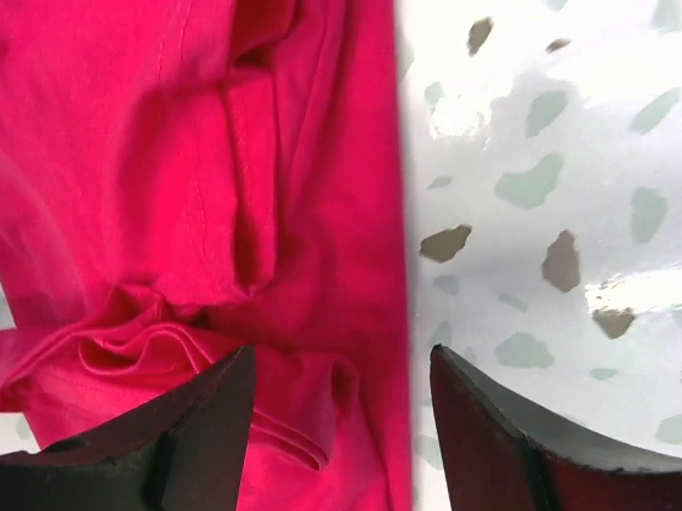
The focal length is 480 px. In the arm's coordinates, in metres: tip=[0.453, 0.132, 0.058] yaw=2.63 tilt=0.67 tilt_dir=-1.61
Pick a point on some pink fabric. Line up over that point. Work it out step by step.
Pink fabric: pixel (178, 169)
Where the gripper would land: (376, 319)
Error right in the picture ≈ -0.071 m
Error up in the picture ≈ 0.055 m
Picture right, in the arm's axes = (cos(yaw), sin(yaw)) = (cos(2.63), sin(2.63)) = (-0.872, 0.490)
Picture up, in the arm's axes = (-sin(yaw), cos(yaw)) = (-0.490, -0.872)
Move = error right × picture right + error up × picture up = -0.071 × (-0.872, 0.490) + 0.055 × (-0.490, -0.872) = (0.035, -0.083) m
Goal = tip + move = (0.453, 0.132) + (0.035, -0.083) = (0.488, 0.049) m
Length of the move = √(0.035² + (-0.083)²) = 0.090 m
Lined up before moving (within 0.02 m)? 0.090 ≥ 0.02, so no
